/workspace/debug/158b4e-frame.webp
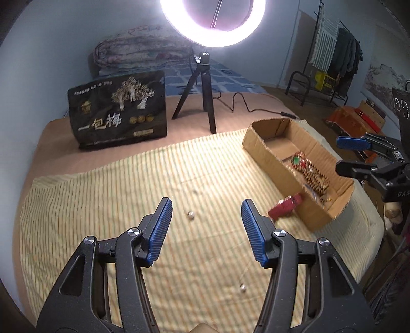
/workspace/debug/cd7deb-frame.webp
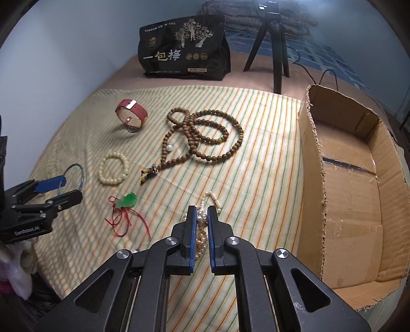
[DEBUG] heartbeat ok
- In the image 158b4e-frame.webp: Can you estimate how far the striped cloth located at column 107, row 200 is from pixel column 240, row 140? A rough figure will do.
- roughly 322 mm
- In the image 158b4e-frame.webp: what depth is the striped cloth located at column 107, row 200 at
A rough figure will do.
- Somewhere near 230 mm.
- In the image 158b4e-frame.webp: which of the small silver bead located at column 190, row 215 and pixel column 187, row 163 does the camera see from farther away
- Pixel column 187, row 163 is further.
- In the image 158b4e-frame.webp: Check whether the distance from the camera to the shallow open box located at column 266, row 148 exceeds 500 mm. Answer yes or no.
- no
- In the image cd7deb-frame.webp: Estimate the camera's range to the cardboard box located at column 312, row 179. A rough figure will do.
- It's about 117 mm away.
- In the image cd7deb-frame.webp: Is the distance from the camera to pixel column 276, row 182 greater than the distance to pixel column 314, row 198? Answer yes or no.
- yes
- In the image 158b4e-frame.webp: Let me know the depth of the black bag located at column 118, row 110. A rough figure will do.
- Close to 300 mm.
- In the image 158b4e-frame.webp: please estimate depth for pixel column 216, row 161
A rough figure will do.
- About 323 mm.
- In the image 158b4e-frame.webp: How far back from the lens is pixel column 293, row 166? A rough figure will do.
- Roughly 333 mm from the viewpoint.
